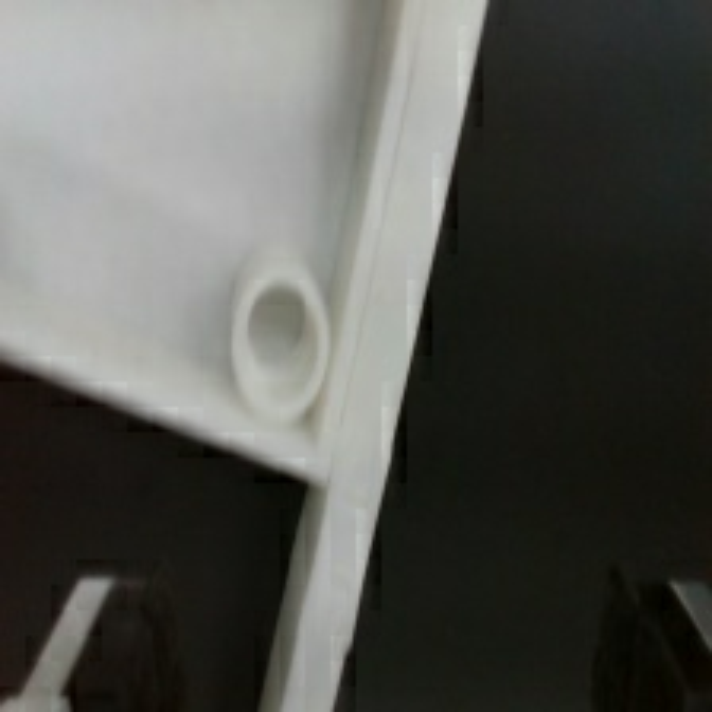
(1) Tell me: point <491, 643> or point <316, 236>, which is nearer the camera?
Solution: point <316, 236>
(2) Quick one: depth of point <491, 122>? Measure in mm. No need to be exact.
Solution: 206 mm
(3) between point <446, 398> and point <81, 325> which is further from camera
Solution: point <446, 398>
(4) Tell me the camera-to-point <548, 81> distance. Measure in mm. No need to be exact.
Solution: 209 mm
